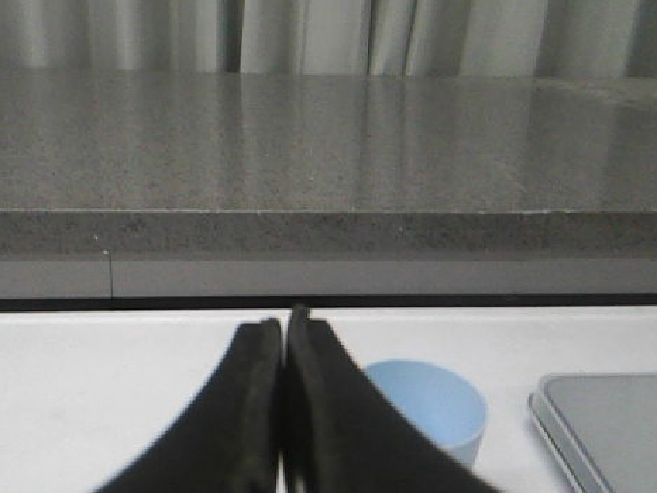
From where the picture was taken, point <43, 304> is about 601 mm away.
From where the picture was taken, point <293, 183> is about 643 mm away.
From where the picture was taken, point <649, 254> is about 645 mm away.
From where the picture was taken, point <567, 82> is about 1164 mm away.
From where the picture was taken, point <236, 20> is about 1131 mm away.
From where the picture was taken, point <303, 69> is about 1169 mm away.
